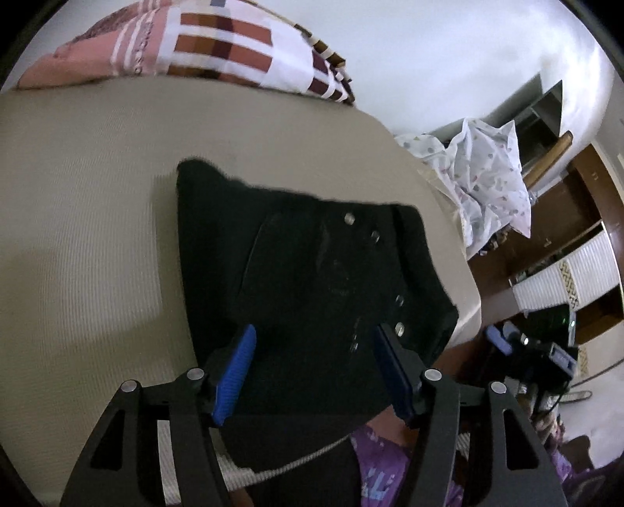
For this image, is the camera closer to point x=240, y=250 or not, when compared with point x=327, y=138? yes
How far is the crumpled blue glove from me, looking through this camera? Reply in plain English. This image doesn't seem to have a crumpled blue glove in it.
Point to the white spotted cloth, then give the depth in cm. x=488, y=176, 78.3 cm
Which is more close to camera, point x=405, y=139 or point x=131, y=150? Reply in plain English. Closer: point x=131, y=150
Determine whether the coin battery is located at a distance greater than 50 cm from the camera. I can't find the coin battery in this picture.
